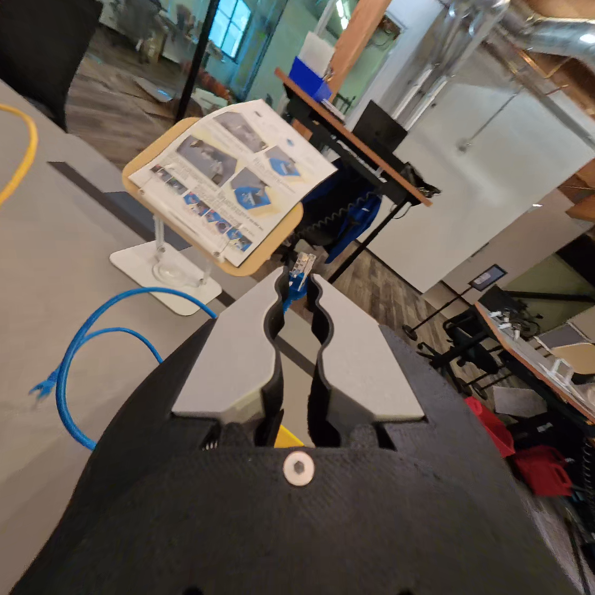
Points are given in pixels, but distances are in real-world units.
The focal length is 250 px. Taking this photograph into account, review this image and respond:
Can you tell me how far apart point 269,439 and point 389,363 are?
0.38 metres

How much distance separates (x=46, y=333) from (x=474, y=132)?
4964mm

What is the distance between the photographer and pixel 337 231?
217.9 centimetres

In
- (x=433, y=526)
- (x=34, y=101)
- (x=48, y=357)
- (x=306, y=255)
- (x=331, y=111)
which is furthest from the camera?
(x=331, y=111)

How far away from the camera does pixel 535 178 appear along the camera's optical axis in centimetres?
359.3

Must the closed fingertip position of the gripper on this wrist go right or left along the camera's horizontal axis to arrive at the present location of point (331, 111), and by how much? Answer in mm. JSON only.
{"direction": "right", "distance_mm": 205}

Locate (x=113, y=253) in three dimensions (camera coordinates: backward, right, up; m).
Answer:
(-0.571, -0.421, 0.100)

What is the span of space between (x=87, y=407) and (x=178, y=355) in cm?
42.3

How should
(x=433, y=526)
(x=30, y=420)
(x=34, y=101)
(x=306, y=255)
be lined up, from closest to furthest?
(x=433, y=526) < (x=306, y=255) < (x=30, y=420) < (x=34, y=101)

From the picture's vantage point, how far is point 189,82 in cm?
159.9

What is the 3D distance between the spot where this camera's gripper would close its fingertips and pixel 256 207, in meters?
0.45

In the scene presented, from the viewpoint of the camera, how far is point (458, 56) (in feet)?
9.25

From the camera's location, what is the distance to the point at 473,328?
2545mm

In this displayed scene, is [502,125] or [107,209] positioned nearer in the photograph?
[107,209]

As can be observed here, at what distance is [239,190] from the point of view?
54.9 centimetres

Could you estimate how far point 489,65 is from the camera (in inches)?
128.01

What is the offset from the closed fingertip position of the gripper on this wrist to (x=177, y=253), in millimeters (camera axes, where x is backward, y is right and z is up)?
(-538, -333, 106)

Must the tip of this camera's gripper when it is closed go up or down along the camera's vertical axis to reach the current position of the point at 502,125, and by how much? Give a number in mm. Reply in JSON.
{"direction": "up", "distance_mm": 2378}

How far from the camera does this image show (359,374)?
0.07 meters

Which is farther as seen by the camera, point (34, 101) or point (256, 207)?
point (34, 101)

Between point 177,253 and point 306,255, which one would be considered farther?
point 177,253

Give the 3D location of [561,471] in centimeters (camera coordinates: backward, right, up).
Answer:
(-221.6, 234.8, -154.2)

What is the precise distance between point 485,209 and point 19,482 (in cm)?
513.7

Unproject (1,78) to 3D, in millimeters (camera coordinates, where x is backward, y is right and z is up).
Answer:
(-1013, -1200, 890)

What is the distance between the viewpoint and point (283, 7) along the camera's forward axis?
4.14 meters

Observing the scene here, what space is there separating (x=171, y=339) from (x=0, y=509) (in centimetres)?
29.2

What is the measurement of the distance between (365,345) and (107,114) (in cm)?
352.5
